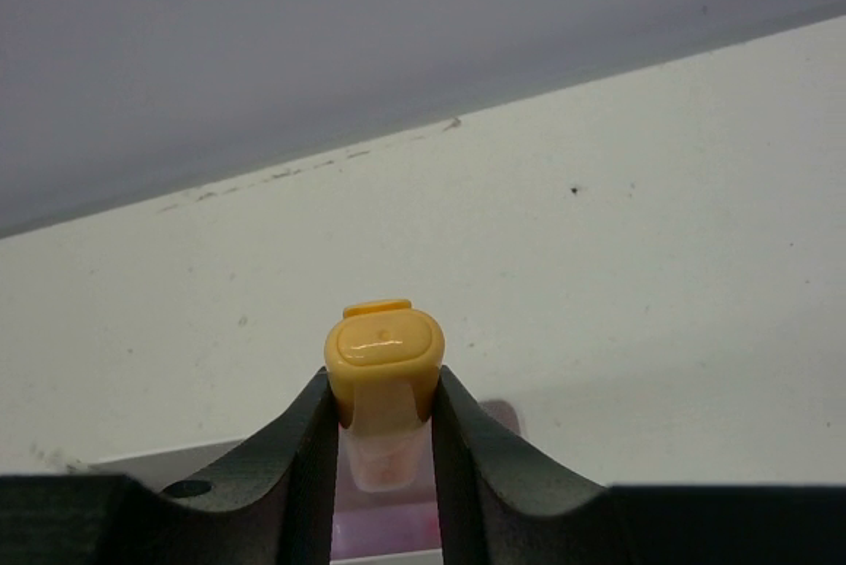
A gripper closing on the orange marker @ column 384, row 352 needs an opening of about 2.2 cm.
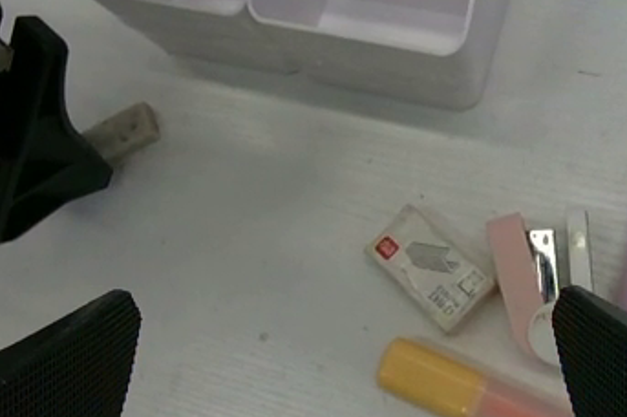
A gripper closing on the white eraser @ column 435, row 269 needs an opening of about 3.0 cm.
